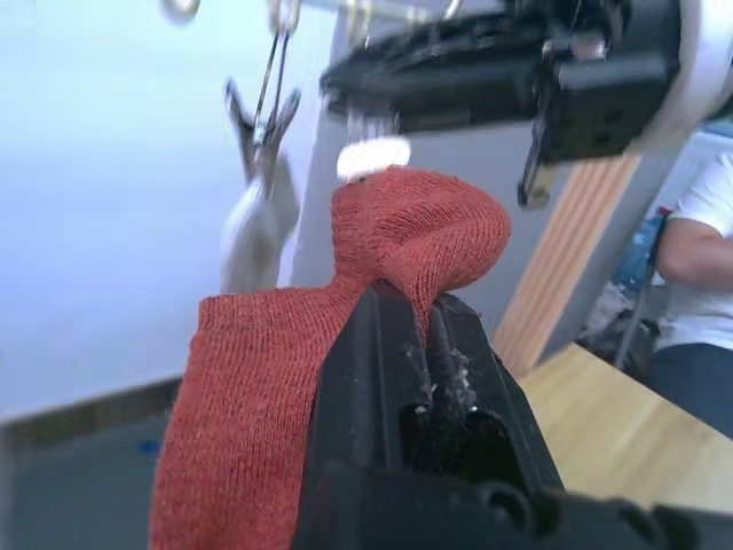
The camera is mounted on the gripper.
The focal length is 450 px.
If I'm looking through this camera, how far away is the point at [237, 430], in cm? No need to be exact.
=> 8 centimeters
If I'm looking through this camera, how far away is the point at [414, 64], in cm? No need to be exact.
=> 13 centimeters
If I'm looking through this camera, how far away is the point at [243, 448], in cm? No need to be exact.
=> 8 centimeters
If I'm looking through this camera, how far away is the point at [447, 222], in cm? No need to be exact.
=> 10 centimeters
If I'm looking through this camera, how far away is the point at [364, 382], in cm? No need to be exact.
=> 7 centimeters
